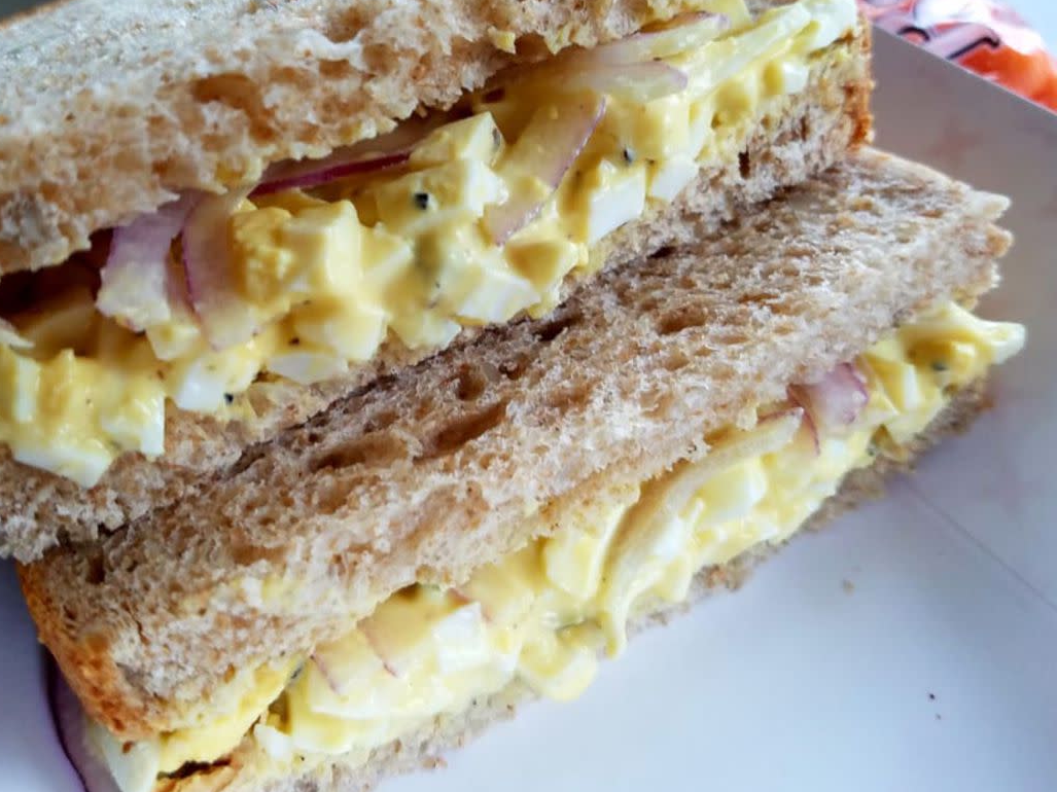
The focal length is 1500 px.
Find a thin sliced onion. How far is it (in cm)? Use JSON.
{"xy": [624, 58], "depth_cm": 17.5}
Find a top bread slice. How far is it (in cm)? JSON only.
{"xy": [502, 440], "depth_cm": 16.5}
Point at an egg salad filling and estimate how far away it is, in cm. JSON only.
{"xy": [359, 250], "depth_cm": 15.8}
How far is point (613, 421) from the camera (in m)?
0.169
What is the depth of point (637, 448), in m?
0.171
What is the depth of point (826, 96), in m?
0.202
